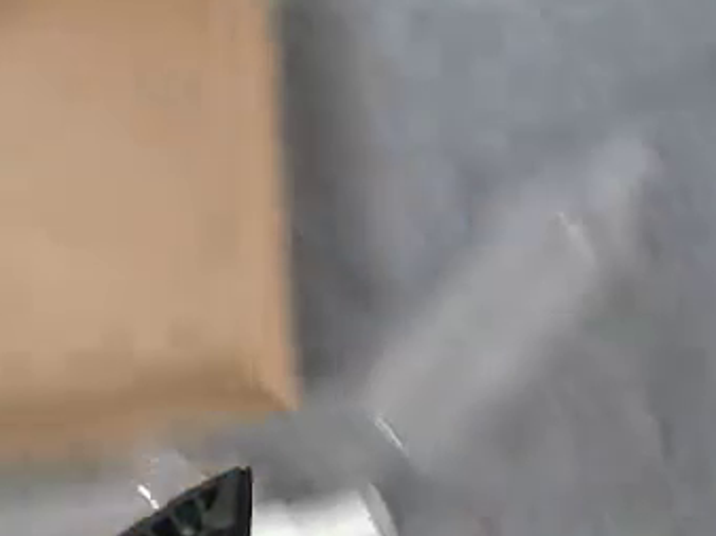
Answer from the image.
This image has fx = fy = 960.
The surface at (238, 450) sits 11.0 inches from the camera.
As far as I can tell, the surface at (159, 28) is 12.1 inches from the camera.
The straight-line distance between the surface at (238, 450) and the surface at (687, 166) is 6.4 inches.
From where the picture was taken, the surface at (445, 433) is about 11.1 inches away.
Seen from the camera, the surface at (687, 166) lies at a depth of 11.9 inches.
The distance from the camera to the surface at (45, 22) is 12.1 inches.
The depth of the surface at (66, 534) is 10.7 inches.
